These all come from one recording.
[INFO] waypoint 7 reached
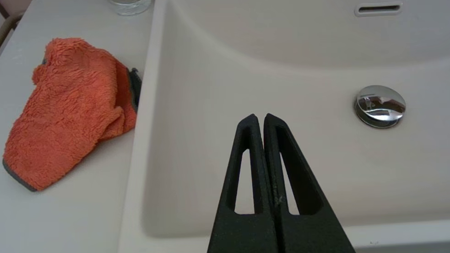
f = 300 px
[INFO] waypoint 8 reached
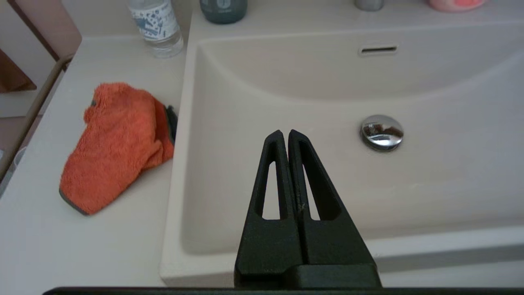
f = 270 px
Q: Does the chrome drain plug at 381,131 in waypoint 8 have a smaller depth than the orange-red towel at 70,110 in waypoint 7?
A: no
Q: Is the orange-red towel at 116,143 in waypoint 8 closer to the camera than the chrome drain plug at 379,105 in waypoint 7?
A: yes
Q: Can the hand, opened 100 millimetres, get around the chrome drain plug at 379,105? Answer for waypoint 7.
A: yes
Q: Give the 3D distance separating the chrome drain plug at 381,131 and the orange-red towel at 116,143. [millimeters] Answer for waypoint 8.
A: 388 millimetres
